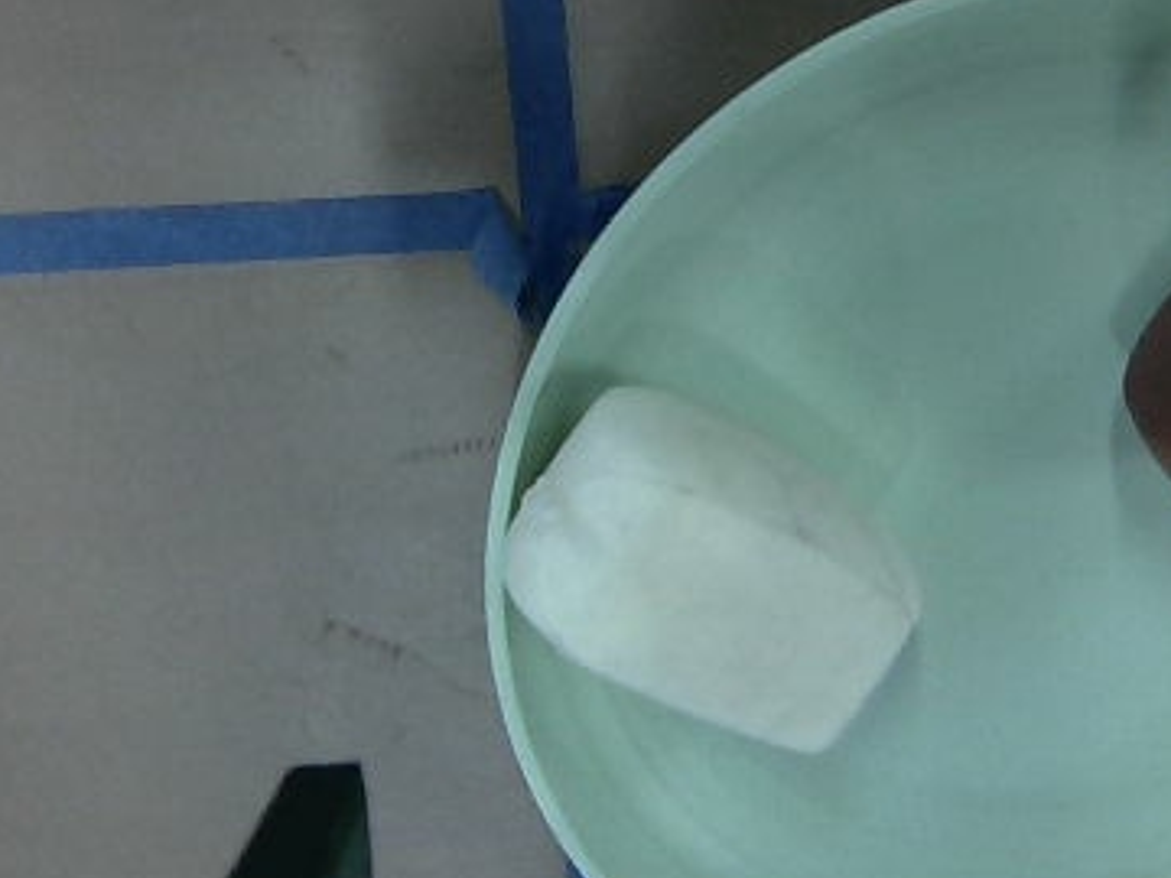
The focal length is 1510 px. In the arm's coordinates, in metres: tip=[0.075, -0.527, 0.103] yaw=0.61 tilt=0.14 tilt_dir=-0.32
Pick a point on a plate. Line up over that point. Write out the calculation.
Plate: pixel (899, 265)
Going straight down, the gripper lands at: (754, 562)
Offset right in the image ≈ 0.028 m
Offset up in the image ≈ 0.034 m
Image right, in the arm's axes = (cos(yaw), sin(yaw)) = (cos(0.61), sin(0.61)) = (0.820, 0.573)
Image up, in the arm's axes = (-sin(yaw), cos(yaw)) = (-0.573, 0.820)
Move = offset right × image right + offset up × image up = 0.028 × (0.820, 0.573) + 0.034 × (-0.573, 0.820) = (0.003, 0.044) m
New position = tip + move = (0.075, -0.527) + (0.003, 0.044) = (0.078, -0.483) m
Distance to move = √(0.003² + 0.044²) = 0.044 m
Already lined up (within 0.02 m)? 0.044 ≥ 0.02, so no
